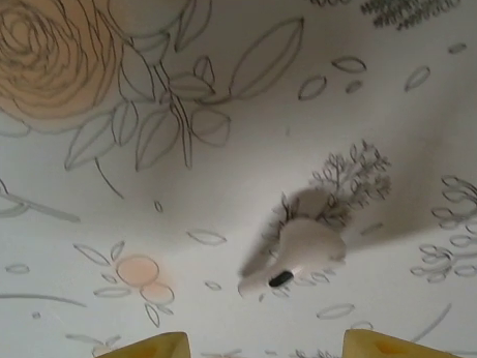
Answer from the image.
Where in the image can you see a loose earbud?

(305, 247)

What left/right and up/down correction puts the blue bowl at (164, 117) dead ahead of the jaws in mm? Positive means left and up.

not in frame

